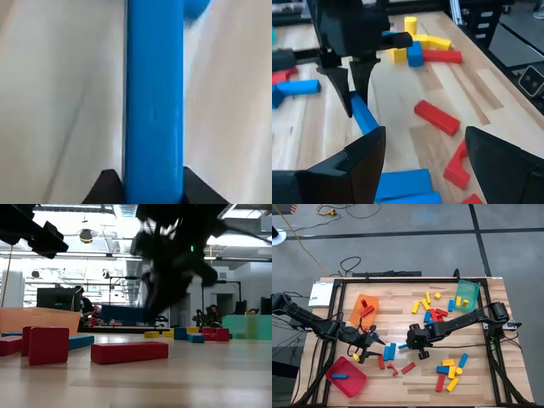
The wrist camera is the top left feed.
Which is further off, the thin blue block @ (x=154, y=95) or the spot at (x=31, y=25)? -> spot at (x=31, y=25)
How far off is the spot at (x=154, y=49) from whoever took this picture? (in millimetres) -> 94
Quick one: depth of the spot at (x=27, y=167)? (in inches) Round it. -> 5
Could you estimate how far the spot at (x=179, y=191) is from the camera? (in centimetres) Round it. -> 9
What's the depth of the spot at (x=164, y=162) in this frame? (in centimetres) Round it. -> 9
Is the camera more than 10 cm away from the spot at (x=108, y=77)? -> yes
